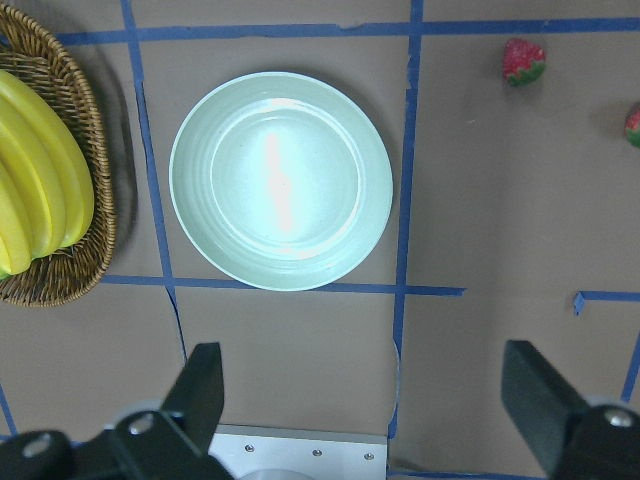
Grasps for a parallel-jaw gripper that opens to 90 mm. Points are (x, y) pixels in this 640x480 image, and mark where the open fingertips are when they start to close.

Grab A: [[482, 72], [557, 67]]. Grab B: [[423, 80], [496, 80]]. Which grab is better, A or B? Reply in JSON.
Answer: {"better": "A", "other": "finger_hits_object"}

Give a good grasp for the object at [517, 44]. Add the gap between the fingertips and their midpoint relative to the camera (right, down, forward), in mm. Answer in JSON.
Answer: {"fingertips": [[511, 99], [529, 24]], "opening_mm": 56, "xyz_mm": [152, -138, 368]}

